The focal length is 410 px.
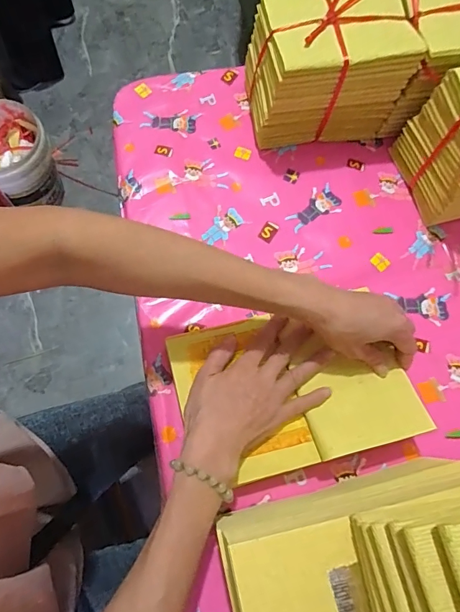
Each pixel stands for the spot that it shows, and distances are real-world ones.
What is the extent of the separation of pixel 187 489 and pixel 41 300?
1.044 m

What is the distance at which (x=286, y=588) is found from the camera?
26.6 cm

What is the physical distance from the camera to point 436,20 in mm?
473

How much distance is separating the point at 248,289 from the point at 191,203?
21.8cm

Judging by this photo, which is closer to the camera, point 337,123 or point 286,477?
point 286,477

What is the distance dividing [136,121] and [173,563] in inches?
20.28

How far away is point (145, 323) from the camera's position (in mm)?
470

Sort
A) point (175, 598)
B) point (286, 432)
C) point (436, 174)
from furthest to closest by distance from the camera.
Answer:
point (436, 174) > point (286, 432) > point (175, 598)

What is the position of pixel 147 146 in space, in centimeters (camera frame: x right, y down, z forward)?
(-11.4, -21.5, 53.3)

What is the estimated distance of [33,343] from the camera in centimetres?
119.2

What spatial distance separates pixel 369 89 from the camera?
48.3 cm

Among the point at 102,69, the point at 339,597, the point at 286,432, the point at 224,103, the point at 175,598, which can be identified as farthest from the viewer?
the point at 102,69

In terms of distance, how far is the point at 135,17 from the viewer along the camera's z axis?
1.524 metres

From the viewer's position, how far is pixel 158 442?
0.436 meters

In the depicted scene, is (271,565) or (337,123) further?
(337,123)

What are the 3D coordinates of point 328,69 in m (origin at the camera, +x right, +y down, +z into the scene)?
(0.102, -0.252, 0.439)

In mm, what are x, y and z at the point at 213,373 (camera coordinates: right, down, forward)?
(-19, 65, 402)

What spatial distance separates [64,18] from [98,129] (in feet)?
1.717

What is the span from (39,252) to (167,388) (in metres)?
0.228

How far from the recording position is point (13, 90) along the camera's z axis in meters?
1.364

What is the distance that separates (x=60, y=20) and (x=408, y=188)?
1.587 m

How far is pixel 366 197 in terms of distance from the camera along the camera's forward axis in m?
0.548

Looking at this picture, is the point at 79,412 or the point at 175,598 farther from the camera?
the point at 79,412
